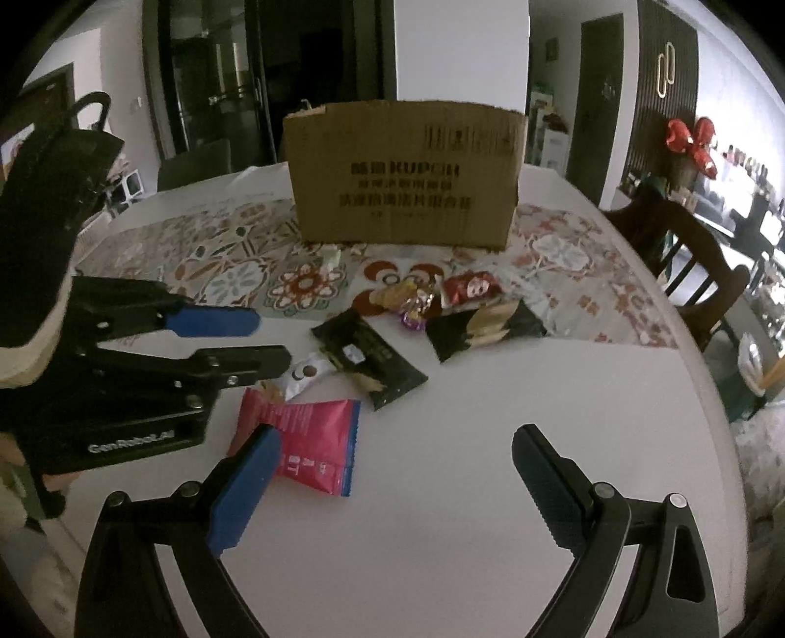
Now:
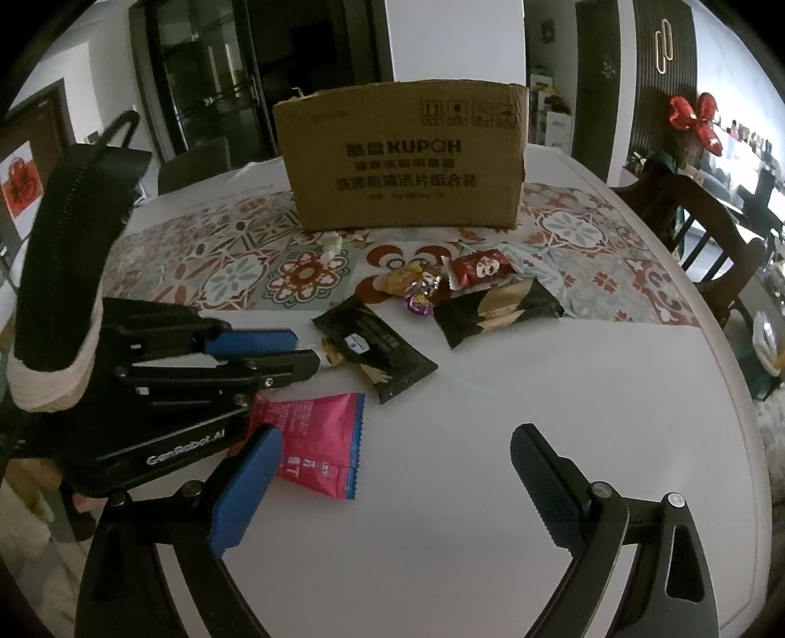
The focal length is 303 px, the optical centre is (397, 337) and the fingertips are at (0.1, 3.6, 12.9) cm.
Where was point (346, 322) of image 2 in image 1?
[343, 333]
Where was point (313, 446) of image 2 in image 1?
[313, 446]
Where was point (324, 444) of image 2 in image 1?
[323, 445]
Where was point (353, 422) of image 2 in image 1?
[349, 426]
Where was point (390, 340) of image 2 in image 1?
[385, 352]
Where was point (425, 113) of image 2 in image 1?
[428, 137]
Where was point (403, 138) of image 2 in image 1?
[405, 159]
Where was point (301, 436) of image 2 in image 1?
[301, 437]
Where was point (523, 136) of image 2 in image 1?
[519, 162]
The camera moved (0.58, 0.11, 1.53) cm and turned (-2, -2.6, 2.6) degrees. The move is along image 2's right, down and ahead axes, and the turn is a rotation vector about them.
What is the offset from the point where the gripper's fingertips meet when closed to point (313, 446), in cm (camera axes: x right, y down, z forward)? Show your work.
In image 1: (313, 446)
Lens distortion: small
Without the rotation = (313, 446) rotated by (2, 2.6, -2.6) degrees = (333, 436)
Shift in x = 333 − 313 = 20 px
Pixels from centre = 333 − 397 = -64 px
Depth = (focal length × move right − pixels from centre × move ahead) ÷ shift = (303 × 0.58 − (-64) × 1.53) ÷ 20 = (175.74 − (-97.92)) ÷ 20 = 273.66 ÷ 20 = 13.7 cm
Right of the camera ≈ -4.1 cm
Down from the camera ≈ 5.3 cm
From the fingertips = (right, down, depth) − fingertips = (-4.1, 5.3, 13.7) − (0.1, 3.6, 12.9) = (-4.2, 1.7, 0.8) cm
Between the fingers? maybe
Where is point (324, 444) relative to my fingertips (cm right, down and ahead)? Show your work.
In image 1: (323, 445)
Lens distortion: small
Without the rotation = (323, 445) rotated by (2, 2.6, -2.6) degrees = (343, 435)
Shift in x = 343 − 324 = 19 px
Pixels from centre = 343 − 397 = -54 px
Depth = (focal length × move right − pixels from centre × move ahead) ÷ shift = (303 × 0.58 − (-54) × 1.53) ÷ 19 = (175.74 − (-82.62)) ÷ 19 = 258.36 ÷ 19 = 13.6 cm
Right of the camera ≈ -3.5 cm
Down from the camera ≈ 5.1 cm
From the fingertips = (right, down, depth) − fingertips = (-3.5, 5.1, 13.6) − (0.1, 3.6, 12.9) = (-3.6, 1.5, 0.7) cm
Between the fingers? maybe
